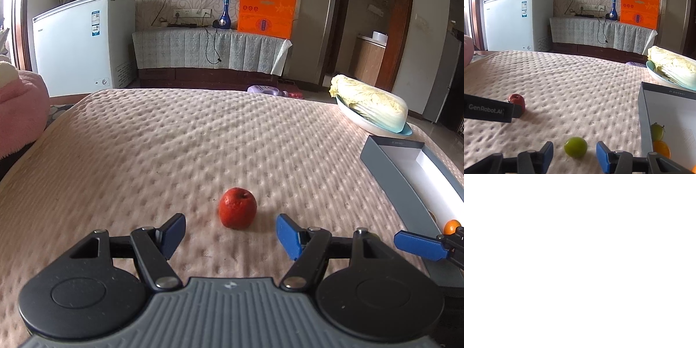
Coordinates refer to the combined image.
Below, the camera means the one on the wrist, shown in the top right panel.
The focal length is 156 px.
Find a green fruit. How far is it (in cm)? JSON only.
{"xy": [575, 146], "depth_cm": 17.7}
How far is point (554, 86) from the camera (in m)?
0.333
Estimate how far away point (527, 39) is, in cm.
165.6
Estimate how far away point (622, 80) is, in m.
0.370
